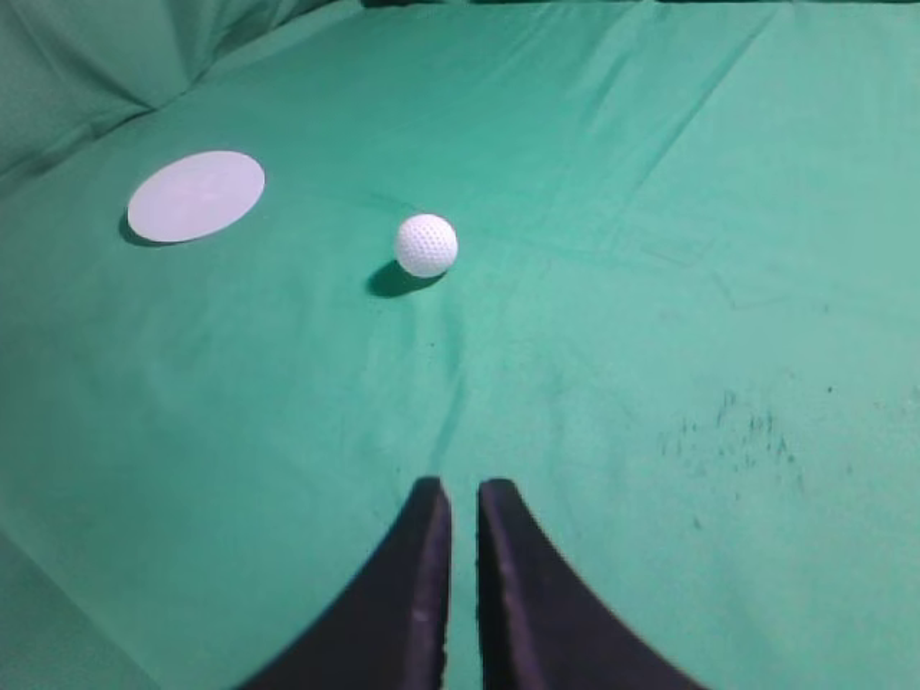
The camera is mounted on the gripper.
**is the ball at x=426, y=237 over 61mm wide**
No.

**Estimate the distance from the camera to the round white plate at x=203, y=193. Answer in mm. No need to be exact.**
620mm.

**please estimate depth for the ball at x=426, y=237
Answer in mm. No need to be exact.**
438mm.

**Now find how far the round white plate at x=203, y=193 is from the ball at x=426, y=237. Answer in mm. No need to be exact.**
279mm.

